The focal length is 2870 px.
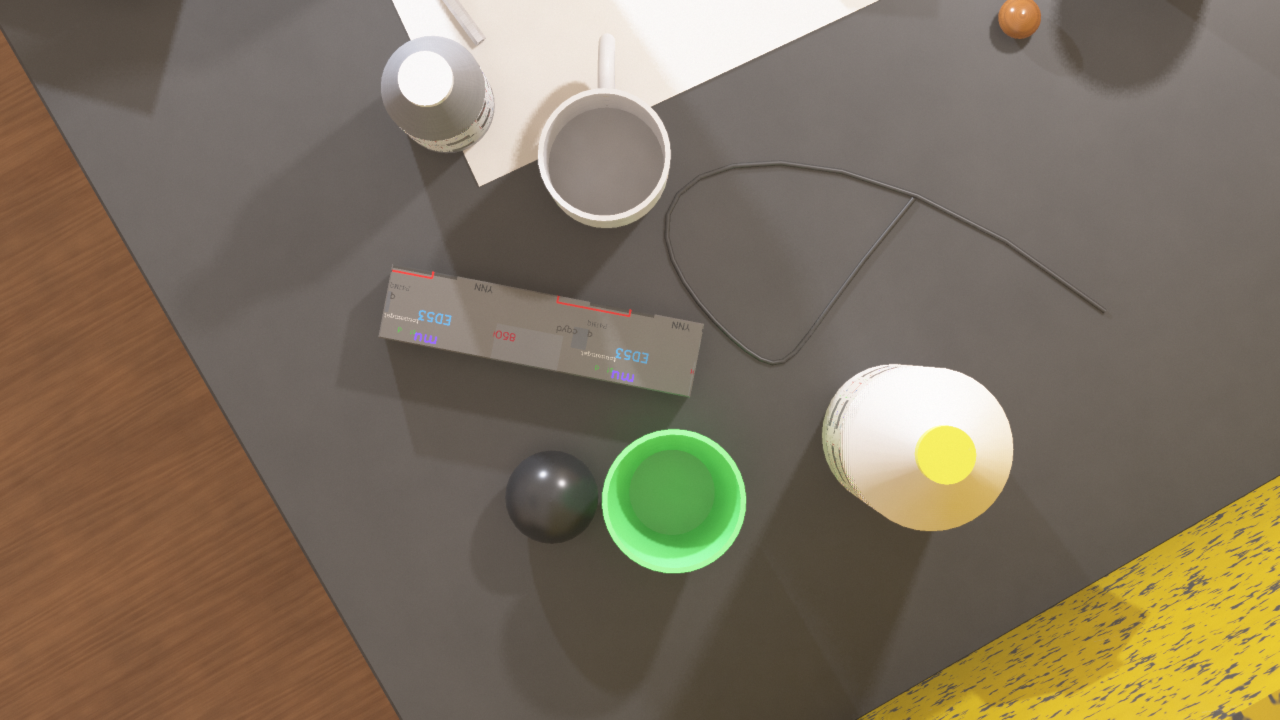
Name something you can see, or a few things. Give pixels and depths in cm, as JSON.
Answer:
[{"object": "cup", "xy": [674, 501], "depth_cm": 177.3}]

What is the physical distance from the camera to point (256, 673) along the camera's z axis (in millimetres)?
2427

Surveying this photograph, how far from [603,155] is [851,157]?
6.03 inches

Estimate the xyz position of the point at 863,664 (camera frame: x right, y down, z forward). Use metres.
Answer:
(0.138, 0.188, 1.777)

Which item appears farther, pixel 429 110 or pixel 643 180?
pixel 643 180

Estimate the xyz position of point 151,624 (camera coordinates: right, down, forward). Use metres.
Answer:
(-0.413, 0.223, 2.427)

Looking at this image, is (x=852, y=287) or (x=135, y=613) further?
(x=135, y=613)

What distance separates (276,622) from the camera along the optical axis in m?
2.43

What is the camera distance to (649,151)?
69.68 inches

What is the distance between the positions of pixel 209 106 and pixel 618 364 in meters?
0.30

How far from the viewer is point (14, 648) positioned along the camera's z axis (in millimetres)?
2427

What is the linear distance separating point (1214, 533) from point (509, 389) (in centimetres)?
43.6

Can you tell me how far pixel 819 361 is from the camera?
1.78 meters

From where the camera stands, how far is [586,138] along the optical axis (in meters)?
1.77

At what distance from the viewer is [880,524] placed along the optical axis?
1777 mm

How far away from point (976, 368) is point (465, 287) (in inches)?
12.60

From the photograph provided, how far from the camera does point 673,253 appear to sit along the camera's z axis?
177.3cm

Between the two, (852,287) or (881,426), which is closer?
(881,426)
